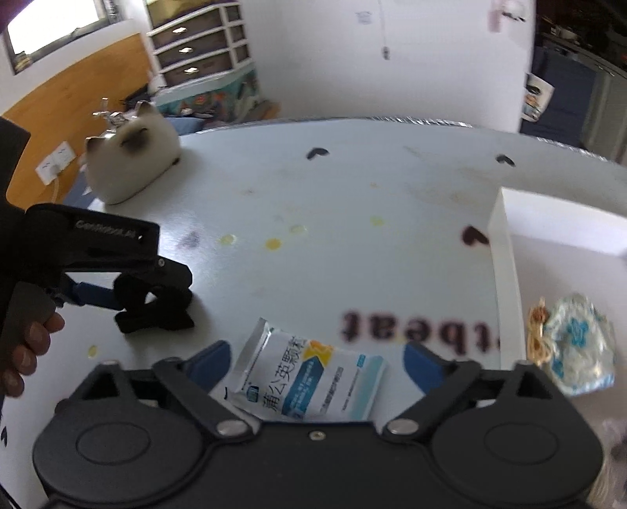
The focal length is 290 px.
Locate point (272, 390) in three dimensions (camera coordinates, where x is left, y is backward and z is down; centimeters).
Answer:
(3.2, -18.6, 8.1)

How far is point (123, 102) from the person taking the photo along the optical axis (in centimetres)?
88.2

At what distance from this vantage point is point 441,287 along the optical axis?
0.711 ft

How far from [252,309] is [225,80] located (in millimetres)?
956

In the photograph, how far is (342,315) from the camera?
21.5 cm

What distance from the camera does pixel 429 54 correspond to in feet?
2.703

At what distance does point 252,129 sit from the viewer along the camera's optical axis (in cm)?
43.8

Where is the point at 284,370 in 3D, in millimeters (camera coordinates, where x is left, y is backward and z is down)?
(25, -195, 68)

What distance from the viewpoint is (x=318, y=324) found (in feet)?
0.699

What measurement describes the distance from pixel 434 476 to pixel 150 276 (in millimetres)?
185

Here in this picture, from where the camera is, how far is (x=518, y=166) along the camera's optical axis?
0.302 m

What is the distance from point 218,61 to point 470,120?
1033 mm

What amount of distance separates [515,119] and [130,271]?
1.412 m

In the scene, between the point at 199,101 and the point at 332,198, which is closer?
the point at 332,198

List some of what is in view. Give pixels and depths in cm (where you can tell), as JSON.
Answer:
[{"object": "white box", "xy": [505, 243], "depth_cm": 18.1}, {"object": "blue-patterned soft pouch", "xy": [576, 348]}]

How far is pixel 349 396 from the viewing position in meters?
0.177

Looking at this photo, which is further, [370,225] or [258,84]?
[258,84]

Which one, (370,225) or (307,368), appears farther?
(370,225)
